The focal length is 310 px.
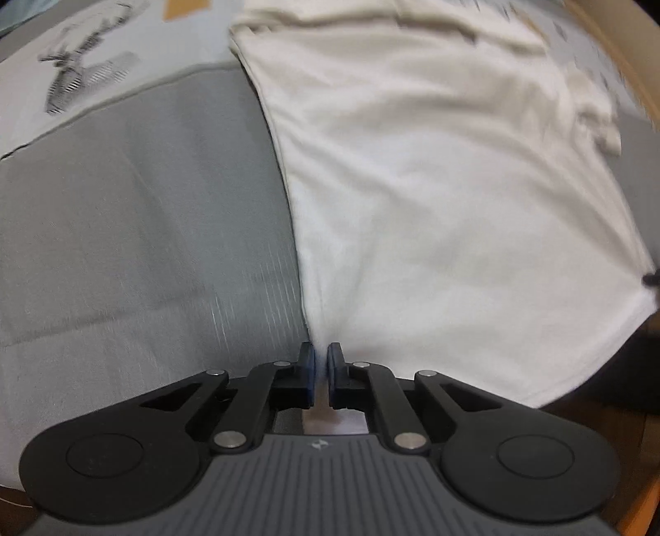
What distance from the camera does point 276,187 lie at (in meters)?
0.21

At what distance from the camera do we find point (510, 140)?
0.723 feet

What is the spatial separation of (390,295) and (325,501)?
0.495ft

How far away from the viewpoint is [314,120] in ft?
0.68

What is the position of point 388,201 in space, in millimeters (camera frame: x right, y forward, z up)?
(43, 195, 50)

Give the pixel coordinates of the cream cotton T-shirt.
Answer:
[433, 185]

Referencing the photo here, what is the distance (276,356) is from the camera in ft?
0.62

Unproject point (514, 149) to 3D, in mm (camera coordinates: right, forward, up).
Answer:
(170, 219, 113)

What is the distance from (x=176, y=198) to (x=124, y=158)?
67mm

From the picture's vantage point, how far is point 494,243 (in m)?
0.20

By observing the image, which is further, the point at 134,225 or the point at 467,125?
the point at 467,125

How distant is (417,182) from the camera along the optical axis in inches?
7.87

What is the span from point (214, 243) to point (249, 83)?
0.14 metres

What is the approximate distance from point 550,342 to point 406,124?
20.8 cm

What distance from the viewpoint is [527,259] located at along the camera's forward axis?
0.674ft

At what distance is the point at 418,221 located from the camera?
0.643 feet
